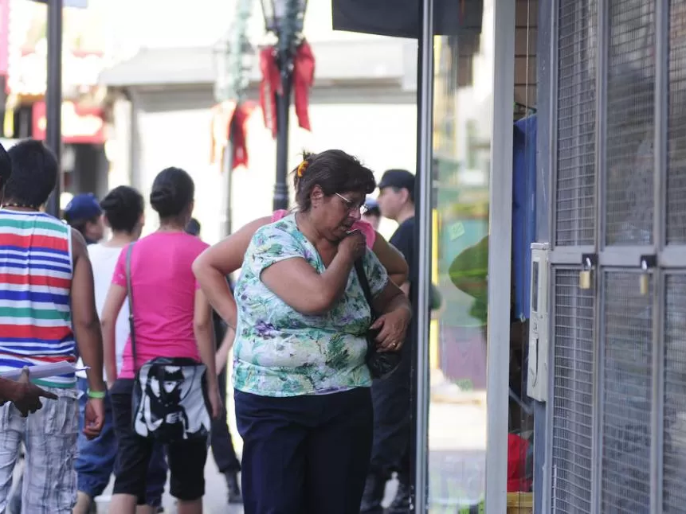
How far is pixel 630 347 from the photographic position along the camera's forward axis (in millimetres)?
6738

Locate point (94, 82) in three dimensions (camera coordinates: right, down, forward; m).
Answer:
(-4.42, -3.11, 45.11)

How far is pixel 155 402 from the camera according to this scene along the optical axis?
448 inches

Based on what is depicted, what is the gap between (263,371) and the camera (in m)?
8.58

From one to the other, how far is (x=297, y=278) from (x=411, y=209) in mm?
7167

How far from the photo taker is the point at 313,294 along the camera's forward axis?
831cm

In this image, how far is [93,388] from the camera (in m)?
10.4

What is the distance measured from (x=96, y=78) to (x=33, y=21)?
4.99 ft

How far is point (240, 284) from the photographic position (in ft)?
29.0

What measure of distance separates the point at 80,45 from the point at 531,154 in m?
36.4

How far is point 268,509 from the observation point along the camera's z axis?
8694 mm

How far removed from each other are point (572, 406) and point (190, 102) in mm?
39031

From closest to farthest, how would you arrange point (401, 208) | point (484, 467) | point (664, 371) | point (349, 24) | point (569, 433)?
1. point (664, 371)
2. point (569, 433)
3. point (484, 467)
4. point (349, 24)
5. point (401, 208)

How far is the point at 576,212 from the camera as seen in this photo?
25.1 ft

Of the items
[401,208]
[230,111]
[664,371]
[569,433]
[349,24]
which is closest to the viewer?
[664,371]

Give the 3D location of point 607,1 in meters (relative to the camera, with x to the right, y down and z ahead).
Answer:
(0.74, -0.71, 7.09)

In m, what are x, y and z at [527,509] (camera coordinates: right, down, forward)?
(0.68, 0.94, 9.42)

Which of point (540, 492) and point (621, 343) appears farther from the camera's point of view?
point (540, 492)

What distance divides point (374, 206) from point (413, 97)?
83.0 feet

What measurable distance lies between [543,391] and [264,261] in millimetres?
1086

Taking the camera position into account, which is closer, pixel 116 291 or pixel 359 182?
pixel 359 182

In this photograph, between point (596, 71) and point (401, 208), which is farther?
point (401, 208)

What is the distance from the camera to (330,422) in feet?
28.5
